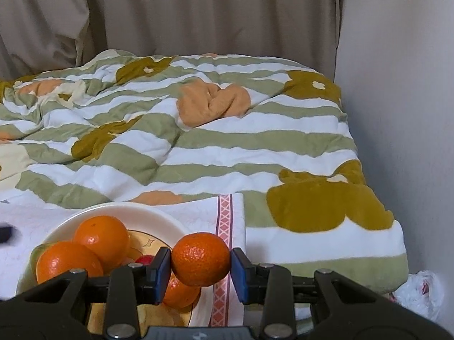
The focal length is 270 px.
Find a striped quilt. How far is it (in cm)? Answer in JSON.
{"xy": [62, 124], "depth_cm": 77.2}
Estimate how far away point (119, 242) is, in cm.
23.9
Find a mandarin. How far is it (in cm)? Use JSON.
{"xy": [104, 234], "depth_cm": 23.5}
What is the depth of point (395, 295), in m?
0.439
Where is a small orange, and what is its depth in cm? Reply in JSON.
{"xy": [199, 257], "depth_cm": 13.1}
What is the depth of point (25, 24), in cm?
92.1
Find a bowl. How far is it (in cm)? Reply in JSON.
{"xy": [152, 229], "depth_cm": 27.5}
